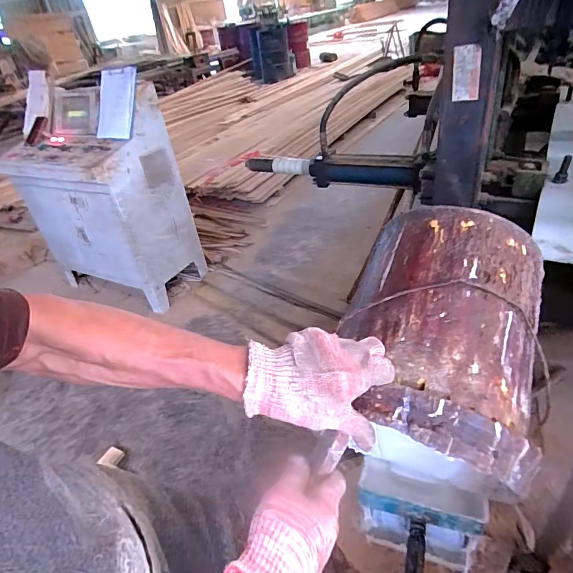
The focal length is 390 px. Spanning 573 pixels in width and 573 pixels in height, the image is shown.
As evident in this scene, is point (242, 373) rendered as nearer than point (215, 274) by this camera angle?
Yes

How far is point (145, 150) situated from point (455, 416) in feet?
6.275

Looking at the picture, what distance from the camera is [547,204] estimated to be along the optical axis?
0.851 metres

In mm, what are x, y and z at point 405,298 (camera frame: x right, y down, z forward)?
(149, 14, 494)

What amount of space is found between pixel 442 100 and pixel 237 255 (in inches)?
72.81

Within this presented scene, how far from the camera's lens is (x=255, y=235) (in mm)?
2901

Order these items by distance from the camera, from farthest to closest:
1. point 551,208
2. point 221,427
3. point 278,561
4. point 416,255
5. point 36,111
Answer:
point 36,111 > point 221,427 > point 551,208 > point 416,255 > point 278,561

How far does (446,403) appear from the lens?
39.9 cm

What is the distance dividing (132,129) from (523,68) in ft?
5.377

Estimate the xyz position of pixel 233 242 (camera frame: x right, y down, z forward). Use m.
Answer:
(-0.381, -0.313, 2.832)

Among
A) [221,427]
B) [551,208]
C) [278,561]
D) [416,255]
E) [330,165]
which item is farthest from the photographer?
[221,427]

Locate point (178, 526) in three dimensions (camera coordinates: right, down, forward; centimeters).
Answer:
(-15.0, 33.3, 55.0)

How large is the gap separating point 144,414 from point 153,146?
1263 mm

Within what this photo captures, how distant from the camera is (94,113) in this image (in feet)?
6.745

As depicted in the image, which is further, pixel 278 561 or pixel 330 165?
pixel 330 165

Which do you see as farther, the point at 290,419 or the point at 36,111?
the point at 36,111

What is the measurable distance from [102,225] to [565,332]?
2185mm

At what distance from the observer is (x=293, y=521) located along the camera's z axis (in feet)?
1.253

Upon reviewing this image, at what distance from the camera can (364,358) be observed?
0.396m

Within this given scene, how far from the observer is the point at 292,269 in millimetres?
2435

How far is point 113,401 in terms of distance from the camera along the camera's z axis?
68.10 inches

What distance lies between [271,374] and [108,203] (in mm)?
1742

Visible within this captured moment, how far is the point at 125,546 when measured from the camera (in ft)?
1.160
